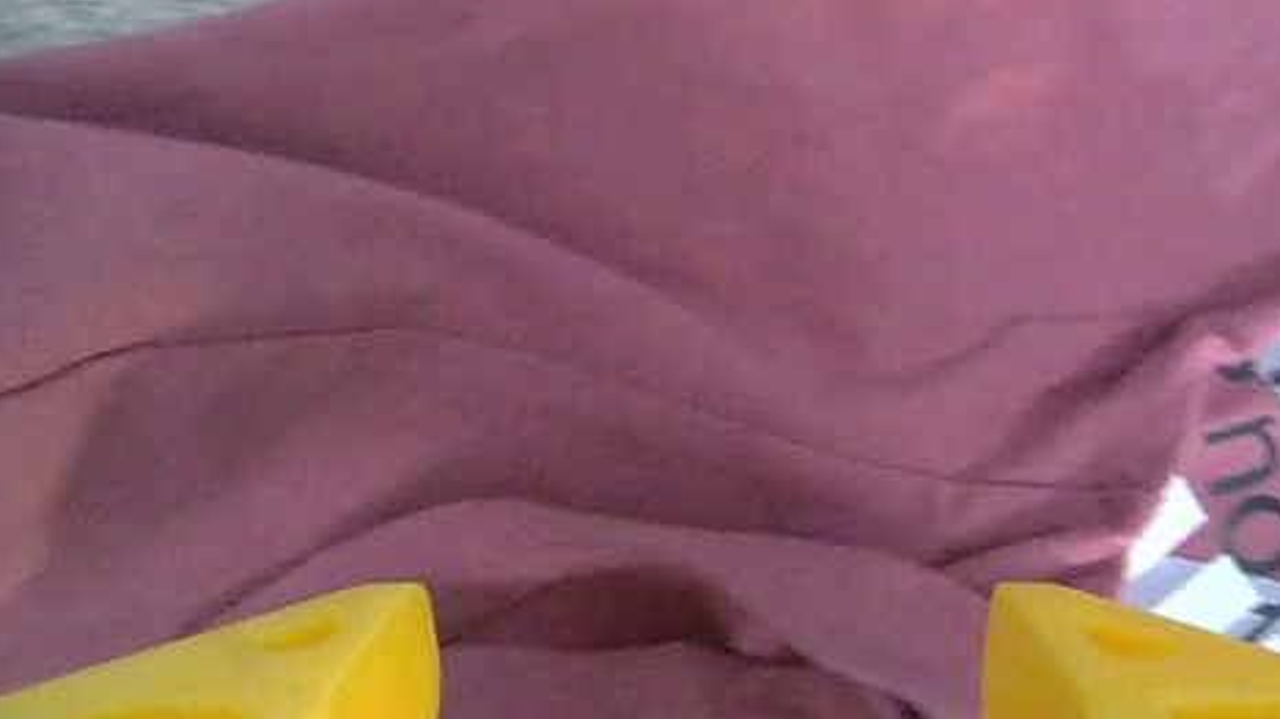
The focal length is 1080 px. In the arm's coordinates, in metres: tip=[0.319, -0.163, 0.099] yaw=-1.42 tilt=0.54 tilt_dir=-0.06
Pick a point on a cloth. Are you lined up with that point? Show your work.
Cloth: at (721, 278)
Going straight down, the gripper lands at: (651, 502)
Gap right in the image ≈ 0.011 m
Gap up in the image ≈ 0.035 m
Image right, in the arm's axes = (cos(yaw), sin(yaw)) = (cos(-1.42), sin(-1.42)) = (0.150, -0.989)
Image up, in the arm's axes = (-sin(yaw), cos(yaw)) = (0.989, 0.150)
Move = gap right × image right + gap up × image up = 0.011 × (0.150, -0.989) + 0.035 × (0.989, 0.150) = (0.036, -0.006) m
Goal = tip + move = (0.319, -0.163) + (0.036, -0.006) = (0.355, -0.169) m
Length of the move = √(0.036² + (-0.006)²) = 0.036 m
Lined up (within 0.02 m)? 0.036 ≥ 0.02, so no
